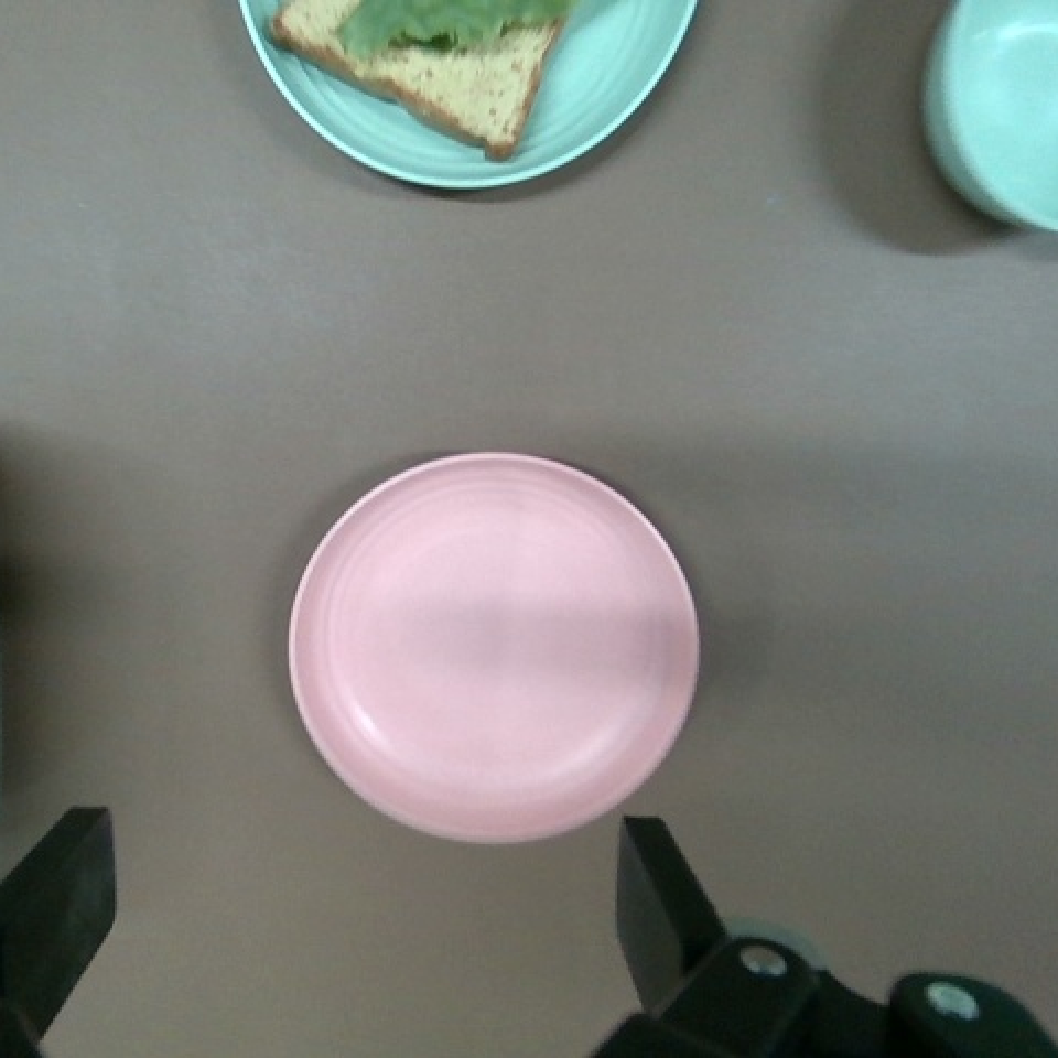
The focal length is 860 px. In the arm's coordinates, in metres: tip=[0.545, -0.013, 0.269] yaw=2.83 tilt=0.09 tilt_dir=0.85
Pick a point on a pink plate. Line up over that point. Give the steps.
Pink plate: pixel (494, 644)
Spot straight below the gripper: (420, 569)
Error right in the image: about 0.038 m
Error up in the image: about -0.039 m
Image right, in the arm's axes = (cos(yaw), sin(yaw)) = (cos(2.83), sin(2.83)) = (-0.952, 0.307)
Image up, in the arm's axes = (-sin(yaw), cos(yaw)) = (-0.307, -0.952)
Move = error right * image right + error up * image up = 0.038 * (-0.952, 0.307) + (-0.039) * (-0.307, -0.952) = (-0.024, 0.049) m
Target = tip + move = (0.545, -0.013) + (-0.024, 0.049) = (0.521, 0.036) m
Length of the move = sqrt((-0.024)^2 + 0.049^2) = 0.055 m
Already lined up (within 0.02 m)? 0.055 >= 0.02, so no
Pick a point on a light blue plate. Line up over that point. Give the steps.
Light blue plate: pixel (618, 45)
Spot straight below the gripper: (420, 569)
Error right in the image: about 0.091 m
Error up in the image: about 0.237 m
Image right, in the arm's axes = (cos(yaw), sin(yaw)) = (cos(2.83), sin(2.83)) = (-0.952, 0.307)
Image up, in the arm's axes = (-sin(yaw), cos(yaw)) = (-0.307, -0.952)
Move = error right * image right + error up * image up = 0.091 * (-0.952, 0.307) + 0.237 * (-0.307, -0.952) = (-0.159, -0.198) m
Target = tip + move = (0.545, -0.013) + (-0.159, -0.198) = (0.386, -0.211) m
Length of the move = sqrt((-0.159)^2 + (-0.198)^2) = 0.254 m
Already lined up (within 0.02 m)? 0.254 >= 0.02, so no
